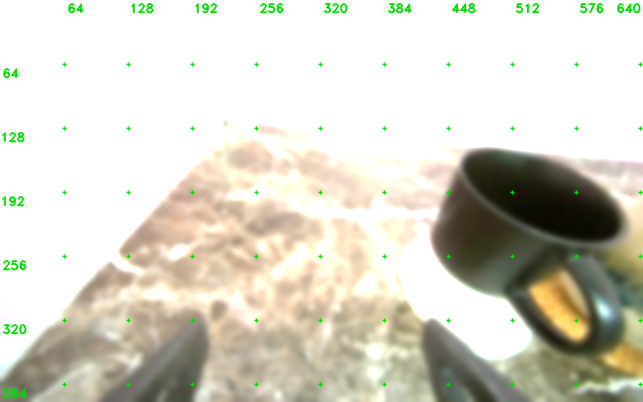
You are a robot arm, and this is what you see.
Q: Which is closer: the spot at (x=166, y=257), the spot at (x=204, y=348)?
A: That would be the spot at (x=204, y=348).
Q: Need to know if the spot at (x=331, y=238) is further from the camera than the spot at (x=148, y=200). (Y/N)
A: N
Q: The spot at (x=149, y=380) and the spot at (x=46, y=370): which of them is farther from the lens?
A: That would be the spot at (x=46, y=370).
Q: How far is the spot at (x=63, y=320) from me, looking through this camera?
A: About 18.8 cm from the camera.
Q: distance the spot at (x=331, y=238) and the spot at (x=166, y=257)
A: Somewhere around 17.1 cm.
